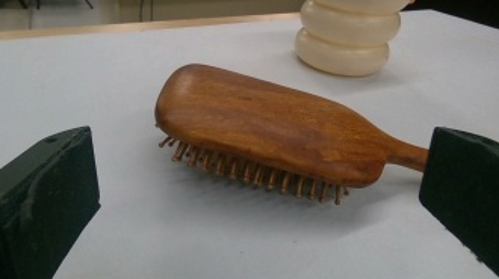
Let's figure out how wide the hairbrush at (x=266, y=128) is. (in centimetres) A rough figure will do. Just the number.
6
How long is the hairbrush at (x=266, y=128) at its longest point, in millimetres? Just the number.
127
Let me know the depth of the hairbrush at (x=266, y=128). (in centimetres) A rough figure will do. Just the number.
17
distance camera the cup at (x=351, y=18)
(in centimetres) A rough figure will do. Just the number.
32
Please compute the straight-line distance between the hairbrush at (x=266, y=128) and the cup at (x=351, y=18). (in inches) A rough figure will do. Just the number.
8
